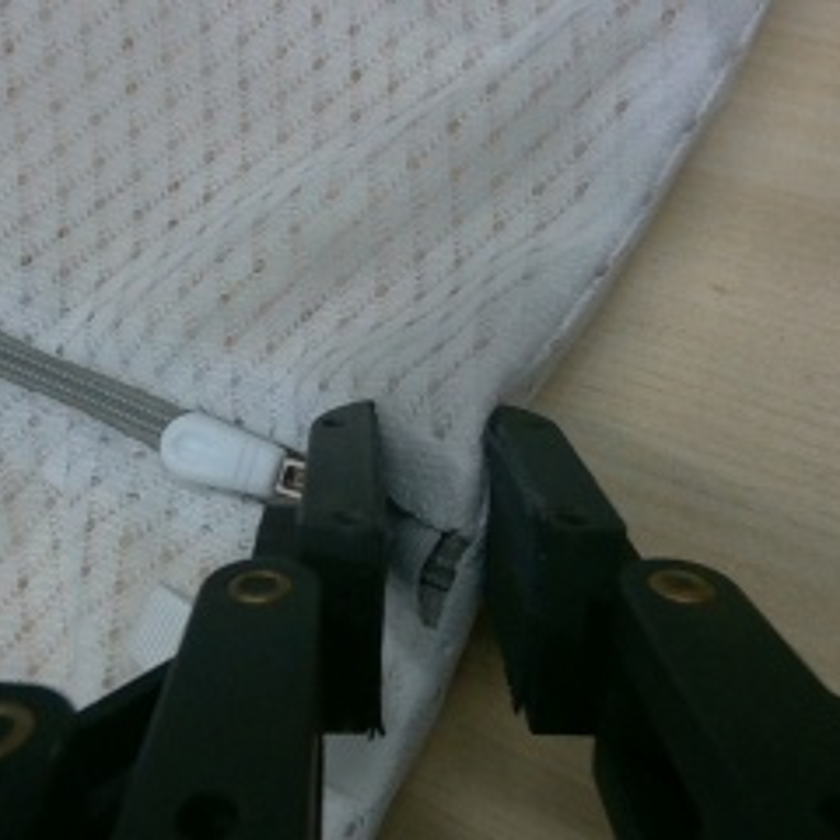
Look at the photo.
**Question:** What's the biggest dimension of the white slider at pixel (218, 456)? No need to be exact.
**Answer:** 0.02 meters.

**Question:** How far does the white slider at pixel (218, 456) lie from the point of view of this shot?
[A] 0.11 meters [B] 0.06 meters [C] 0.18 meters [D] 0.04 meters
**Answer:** [A]

